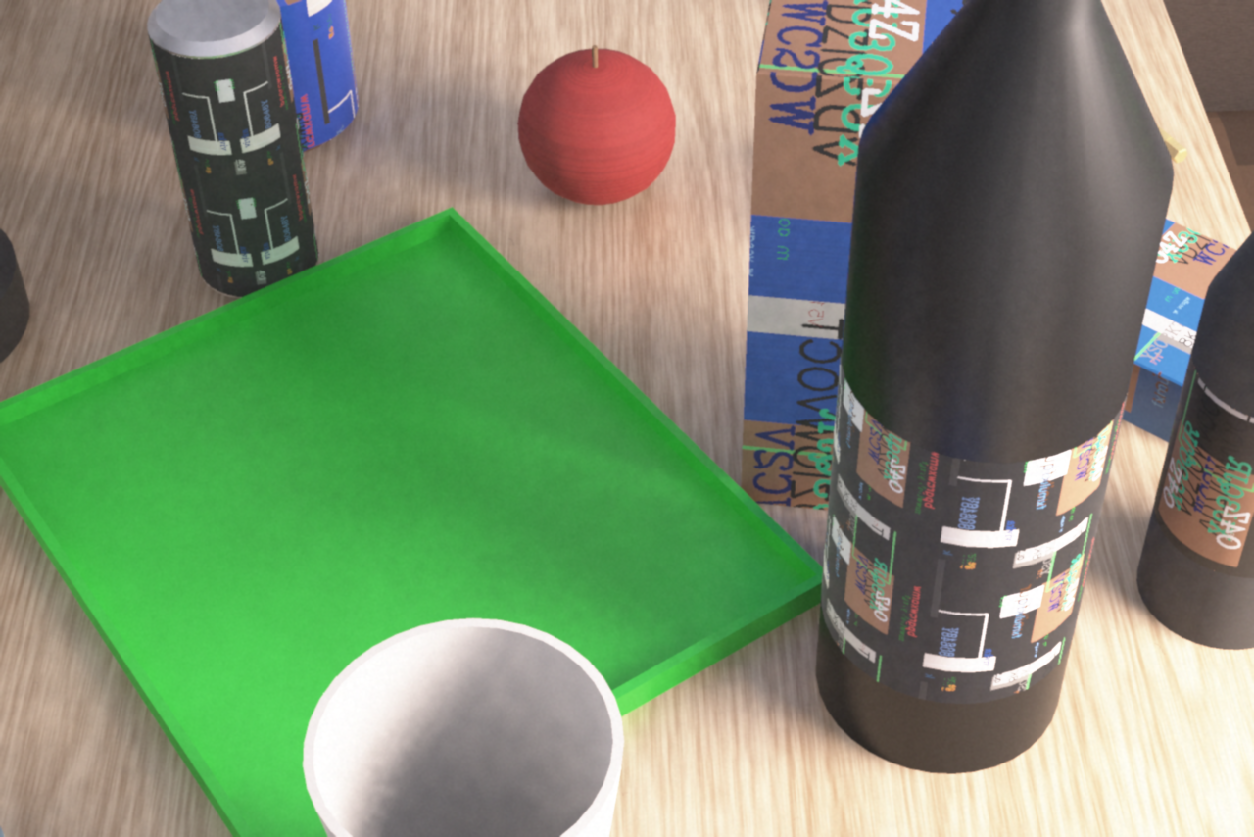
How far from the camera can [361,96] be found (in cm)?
98.9

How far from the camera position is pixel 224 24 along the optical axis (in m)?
0.797

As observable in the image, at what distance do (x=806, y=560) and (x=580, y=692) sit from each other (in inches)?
7.07

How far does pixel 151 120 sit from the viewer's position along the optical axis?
97.8cm

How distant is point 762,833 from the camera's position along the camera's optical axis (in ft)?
2.240

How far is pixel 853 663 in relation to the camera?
2.242ft

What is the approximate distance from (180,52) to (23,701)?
0.842 feet

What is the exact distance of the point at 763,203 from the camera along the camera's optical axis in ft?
2.250

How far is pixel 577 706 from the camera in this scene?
60.1cm

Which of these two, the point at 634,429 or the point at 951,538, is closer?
the point at 951,538

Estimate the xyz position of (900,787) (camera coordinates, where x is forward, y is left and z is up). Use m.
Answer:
(0.695, -0.095, -0.127)

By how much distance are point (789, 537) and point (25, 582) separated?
291 mm

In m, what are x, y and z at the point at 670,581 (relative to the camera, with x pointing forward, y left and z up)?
(0.759, -0.016, -0.061)

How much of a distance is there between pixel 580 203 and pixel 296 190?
0.441 ft

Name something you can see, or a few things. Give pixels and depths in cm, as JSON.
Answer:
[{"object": "can", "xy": [235, 140], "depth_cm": 81.7}]

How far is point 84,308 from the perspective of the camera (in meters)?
0.880

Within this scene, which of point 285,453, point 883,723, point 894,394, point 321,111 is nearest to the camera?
point 894,394

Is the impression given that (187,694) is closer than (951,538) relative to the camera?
No
